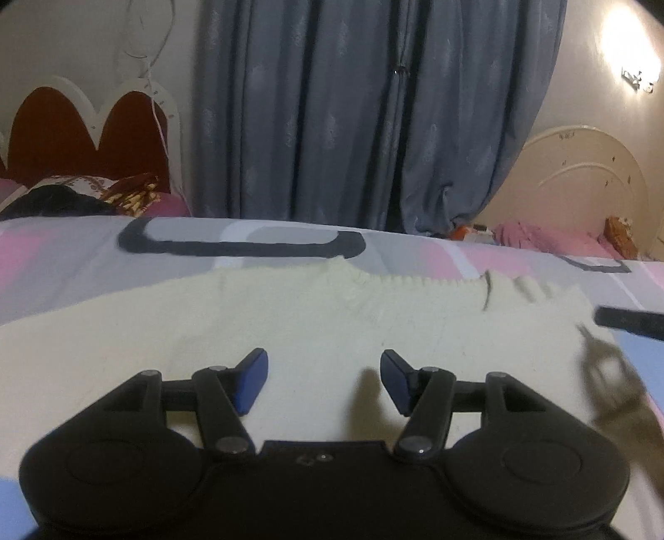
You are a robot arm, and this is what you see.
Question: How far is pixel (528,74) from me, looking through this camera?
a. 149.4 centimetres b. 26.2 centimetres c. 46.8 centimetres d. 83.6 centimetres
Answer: d.

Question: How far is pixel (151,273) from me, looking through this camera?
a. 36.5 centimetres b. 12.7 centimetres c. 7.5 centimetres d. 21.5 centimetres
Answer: d.

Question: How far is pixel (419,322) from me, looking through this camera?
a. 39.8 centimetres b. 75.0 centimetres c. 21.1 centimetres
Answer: c.

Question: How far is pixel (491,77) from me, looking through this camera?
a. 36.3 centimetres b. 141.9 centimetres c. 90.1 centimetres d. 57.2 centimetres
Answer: c.

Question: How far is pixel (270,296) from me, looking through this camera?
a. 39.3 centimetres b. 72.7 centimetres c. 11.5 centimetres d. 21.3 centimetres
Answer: d.

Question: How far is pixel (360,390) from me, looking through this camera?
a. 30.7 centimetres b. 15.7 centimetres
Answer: b.

